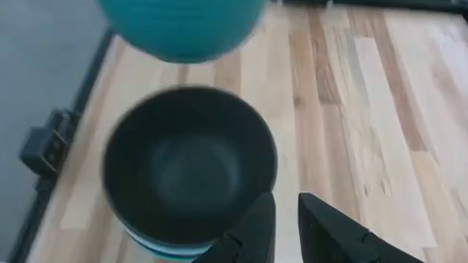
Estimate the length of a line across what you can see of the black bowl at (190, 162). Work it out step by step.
Real span ≈ 15.1 cm
Edges: (122, 221), (249, 105)
Span in pixels = √((249 - 122)² + (221 - 105)²) = 172 px
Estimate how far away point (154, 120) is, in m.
0.302
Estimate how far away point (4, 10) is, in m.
1.864
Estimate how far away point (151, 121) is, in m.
0.300
